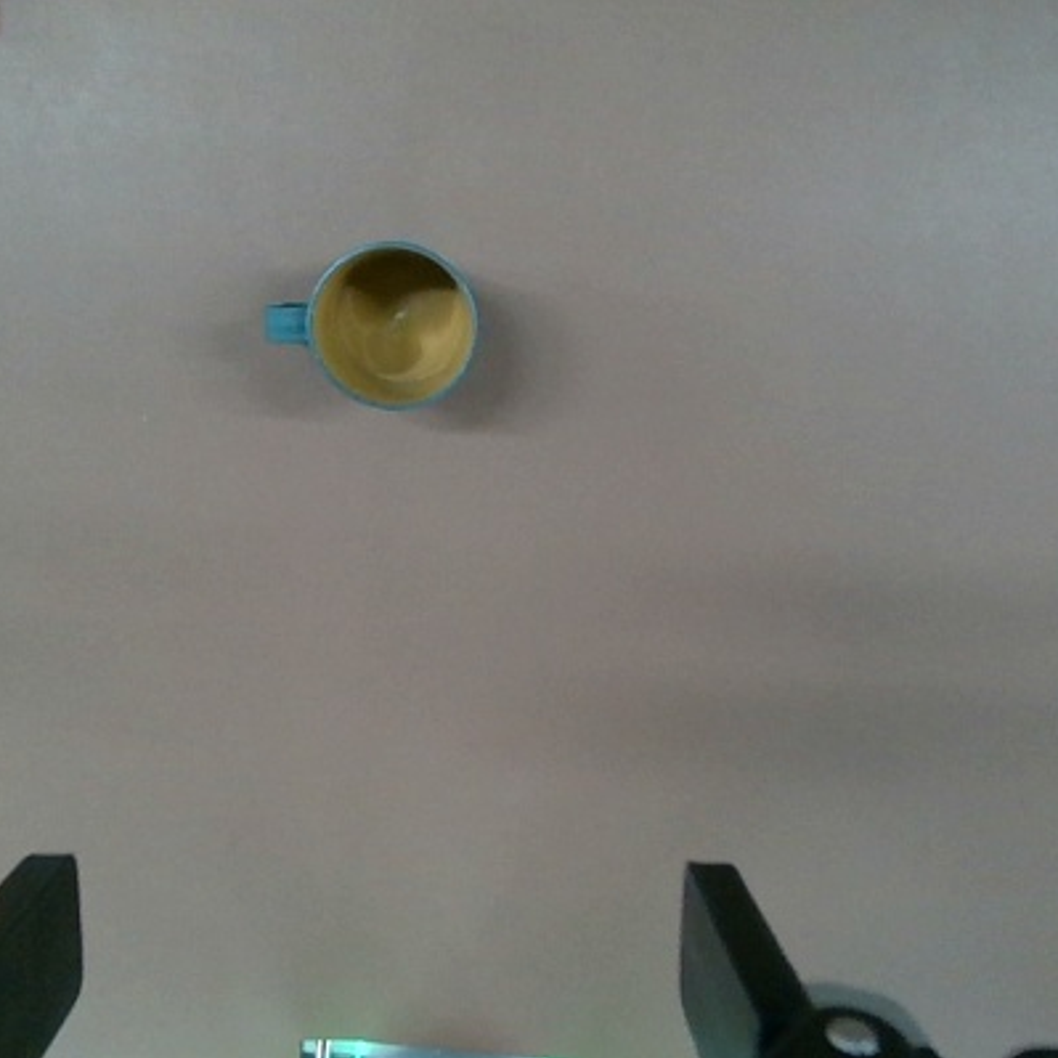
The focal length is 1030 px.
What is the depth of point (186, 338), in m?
0.596
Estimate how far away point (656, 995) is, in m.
0.685
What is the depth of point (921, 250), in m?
0.577
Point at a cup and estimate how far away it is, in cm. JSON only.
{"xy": [388, 322], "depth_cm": 58.0}
